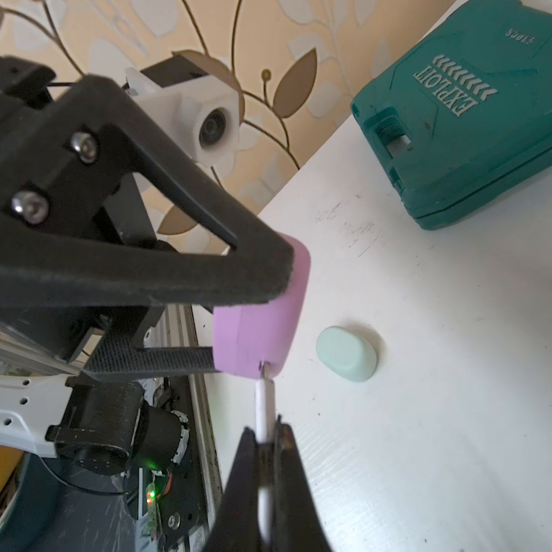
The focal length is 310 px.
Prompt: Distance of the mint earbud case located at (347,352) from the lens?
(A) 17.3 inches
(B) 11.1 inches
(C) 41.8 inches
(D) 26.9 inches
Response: B

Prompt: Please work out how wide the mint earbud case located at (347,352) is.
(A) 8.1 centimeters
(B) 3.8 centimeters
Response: B

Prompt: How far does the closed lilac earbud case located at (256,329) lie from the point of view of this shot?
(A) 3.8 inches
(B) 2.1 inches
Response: A

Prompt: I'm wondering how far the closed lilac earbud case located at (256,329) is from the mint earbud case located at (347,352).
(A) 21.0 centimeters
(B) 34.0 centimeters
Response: A

